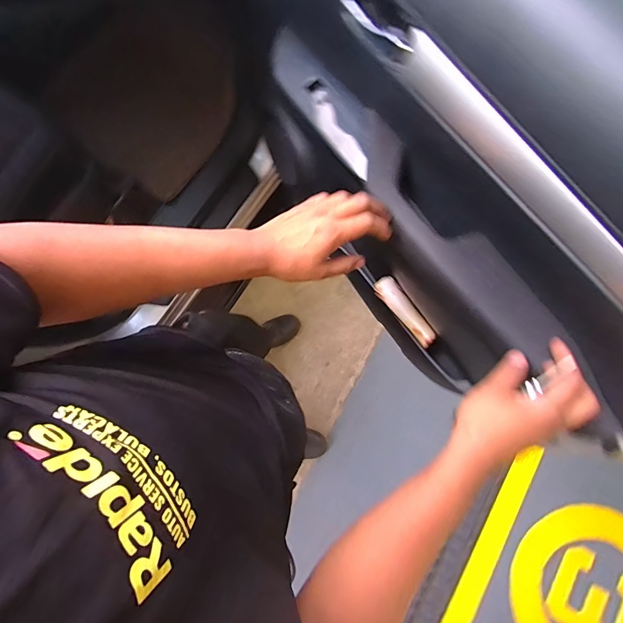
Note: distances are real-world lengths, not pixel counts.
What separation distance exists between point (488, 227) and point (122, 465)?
0.47m

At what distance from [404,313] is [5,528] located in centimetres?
64.1

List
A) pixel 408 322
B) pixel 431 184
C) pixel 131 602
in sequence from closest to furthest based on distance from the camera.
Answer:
pixel 131 602, pixel 431 184, pixel 408 322

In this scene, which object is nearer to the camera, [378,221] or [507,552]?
[378,221]

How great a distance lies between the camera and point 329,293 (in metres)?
1.50

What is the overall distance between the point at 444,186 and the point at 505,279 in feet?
0.51

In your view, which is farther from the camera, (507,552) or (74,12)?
(507,552)

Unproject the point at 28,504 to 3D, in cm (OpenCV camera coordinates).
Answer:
(-10.0, 6.8, 12.5)

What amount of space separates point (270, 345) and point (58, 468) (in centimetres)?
123.0

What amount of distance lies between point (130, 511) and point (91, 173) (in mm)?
891

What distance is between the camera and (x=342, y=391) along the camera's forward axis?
56.29 inches

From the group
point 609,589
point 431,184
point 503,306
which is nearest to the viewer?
point 503,306

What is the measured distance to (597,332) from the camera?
0.40m

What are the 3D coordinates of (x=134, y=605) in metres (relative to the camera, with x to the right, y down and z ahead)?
(-0.072, 0.121, 0.144)

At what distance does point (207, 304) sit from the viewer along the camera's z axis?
1.16 m

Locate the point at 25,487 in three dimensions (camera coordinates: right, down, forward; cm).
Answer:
(-10.3, 6.3, 12.8)

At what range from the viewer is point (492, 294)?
44.4cm

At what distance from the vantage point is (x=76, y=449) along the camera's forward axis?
15.6 centimetres

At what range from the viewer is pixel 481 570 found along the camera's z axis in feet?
4.20

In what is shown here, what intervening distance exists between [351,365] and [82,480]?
1.34 meters

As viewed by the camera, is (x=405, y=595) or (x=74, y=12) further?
(x=74, y=12)

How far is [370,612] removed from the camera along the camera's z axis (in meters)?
0.34

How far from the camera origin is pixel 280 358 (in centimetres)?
146.3
